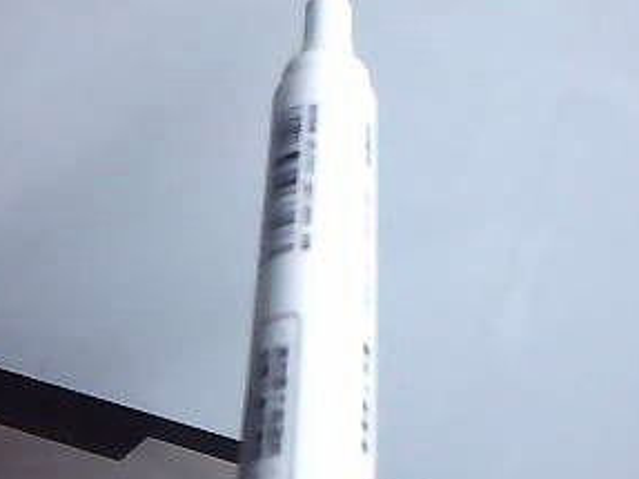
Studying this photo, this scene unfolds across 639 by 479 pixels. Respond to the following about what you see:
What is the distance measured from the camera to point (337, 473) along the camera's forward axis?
10.2cm

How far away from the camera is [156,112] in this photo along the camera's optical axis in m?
0.495

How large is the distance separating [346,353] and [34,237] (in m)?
0.471

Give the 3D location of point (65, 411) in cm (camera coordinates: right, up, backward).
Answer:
(-14.3, -9.7, -58.8)

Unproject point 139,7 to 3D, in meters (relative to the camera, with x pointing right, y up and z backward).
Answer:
(-0.083, 0.107, -0.473)

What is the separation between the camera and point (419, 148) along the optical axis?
462 mm

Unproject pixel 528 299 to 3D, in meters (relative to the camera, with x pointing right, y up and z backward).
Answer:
(0.101, -0.029, -0.481)

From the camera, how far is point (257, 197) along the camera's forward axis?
50.1 cm

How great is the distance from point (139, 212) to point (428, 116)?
0.537 feet

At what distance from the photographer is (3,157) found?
1.756ft

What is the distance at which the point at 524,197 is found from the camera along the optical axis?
457mm

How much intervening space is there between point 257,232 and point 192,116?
0.066 meters

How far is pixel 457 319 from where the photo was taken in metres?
0.498

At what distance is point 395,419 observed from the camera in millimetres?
538

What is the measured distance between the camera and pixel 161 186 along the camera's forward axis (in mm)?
514

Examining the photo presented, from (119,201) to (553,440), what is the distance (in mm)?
254

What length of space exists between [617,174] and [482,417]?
0.502 feet

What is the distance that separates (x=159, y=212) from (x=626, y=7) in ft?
0.822
